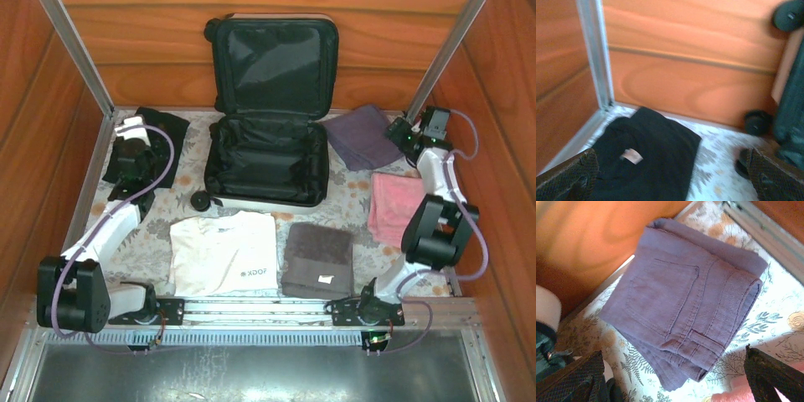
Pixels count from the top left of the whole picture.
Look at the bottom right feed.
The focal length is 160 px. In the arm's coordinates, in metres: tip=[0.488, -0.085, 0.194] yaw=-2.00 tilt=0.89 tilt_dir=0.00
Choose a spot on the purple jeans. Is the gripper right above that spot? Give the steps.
Purple jeans: pixel (686, 297)
Going straight down, the gripper lands at: (721, 355)
Offset right in the picture ≈ -0.048 m
Offset up in the picture ≈ 0.090 m
Picture right, in the arm's axes = (cos(yaw), sin(yaw)) = (cos(-2.00), sin(-2.00)) = (-0.416, -0.909)
Picture up, in the arm's axes = (-sin(yaw), cos(yaw)) = (0.909, -0.416)
Move = offset right · picture right + offset up · picture up = -0.048 · (-0.416, -0.909) + 0.090 · (0.909, -0.416) = (0.102, 0.006) m
New position = tip + move = (0.488, -0.085) + (0.102, 0.006) = (0.590, -0.079) m
Distance to move = √(0.102² + 0.006²) = 0.102 m
Lined up (within 0.02 m)? 0.102 ≥ 0.02, so no
